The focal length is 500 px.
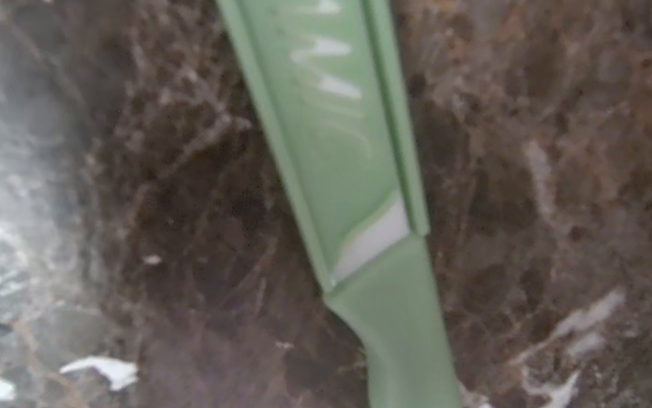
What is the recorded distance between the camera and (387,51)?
0.069 meters

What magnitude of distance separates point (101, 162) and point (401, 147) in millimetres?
44

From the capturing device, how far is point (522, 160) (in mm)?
87

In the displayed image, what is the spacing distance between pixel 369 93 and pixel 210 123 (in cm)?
2.3

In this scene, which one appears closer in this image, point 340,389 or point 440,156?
point 440,156

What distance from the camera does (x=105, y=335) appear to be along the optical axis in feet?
0.267

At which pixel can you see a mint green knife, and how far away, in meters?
(317, 77), 0.068 meters

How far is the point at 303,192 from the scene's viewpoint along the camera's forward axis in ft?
0.250

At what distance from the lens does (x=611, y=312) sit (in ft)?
0.378

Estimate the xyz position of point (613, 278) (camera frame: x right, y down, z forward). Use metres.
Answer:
(0.060, 0.015, 0.109)

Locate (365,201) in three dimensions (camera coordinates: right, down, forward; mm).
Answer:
(6, 0, 79)

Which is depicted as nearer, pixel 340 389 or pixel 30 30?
pixel 30 30

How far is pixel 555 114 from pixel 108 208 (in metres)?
0.072

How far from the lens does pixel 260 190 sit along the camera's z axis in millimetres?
76

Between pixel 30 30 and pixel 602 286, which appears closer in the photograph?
pixel 30 30

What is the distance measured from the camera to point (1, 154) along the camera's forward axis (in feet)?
0.206

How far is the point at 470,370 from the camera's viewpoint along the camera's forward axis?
0.113 m

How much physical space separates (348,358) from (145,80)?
6.4 cm
